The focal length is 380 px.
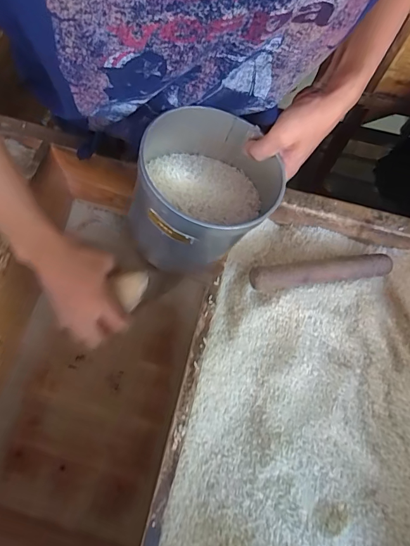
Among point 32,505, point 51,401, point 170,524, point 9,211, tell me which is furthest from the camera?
point 51,401

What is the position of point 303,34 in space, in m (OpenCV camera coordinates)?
(0.073, -0.179, 0.270)

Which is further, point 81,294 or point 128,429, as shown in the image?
point 128,429

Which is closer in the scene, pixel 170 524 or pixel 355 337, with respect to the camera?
pixel 170 524

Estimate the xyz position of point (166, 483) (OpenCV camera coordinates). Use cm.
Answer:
(-4.0, 20.7, 41.0)

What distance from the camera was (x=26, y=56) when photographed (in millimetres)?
255

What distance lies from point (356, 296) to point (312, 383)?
0.14 meters

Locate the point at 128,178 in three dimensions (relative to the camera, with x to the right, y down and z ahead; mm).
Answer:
(-120, -150, 574)

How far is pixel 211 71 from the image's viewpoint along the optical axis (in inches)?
11.96

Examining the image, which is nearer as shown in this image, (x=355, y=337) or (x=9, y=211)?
(x=9, y=211)

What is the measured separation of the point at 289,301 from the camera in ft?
1.73

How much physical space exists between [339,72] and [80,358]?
57.5 cm

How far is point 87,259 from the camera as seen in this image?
453 millimetres

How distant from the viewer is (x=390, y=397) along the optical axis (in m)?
0.51

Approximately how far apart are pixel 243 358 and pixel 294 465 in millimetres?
131

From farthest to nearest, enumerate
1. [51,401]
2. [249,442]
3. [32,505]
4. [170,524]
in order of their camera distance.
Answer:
[51,401], [32,505], [249,442], [170,524]

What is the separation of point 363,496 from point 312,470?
0.198 feet

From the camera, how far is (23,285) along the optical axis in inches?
23.57

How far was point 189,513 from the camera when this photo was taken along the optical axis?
17.78 inches

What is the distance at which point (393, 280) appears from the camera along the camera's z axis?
57.3cm

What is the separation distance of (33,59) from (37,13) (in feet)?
0.15

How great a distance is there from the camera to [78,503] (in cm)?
58.3

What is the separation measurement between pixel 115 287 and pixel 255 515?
0.30 meters
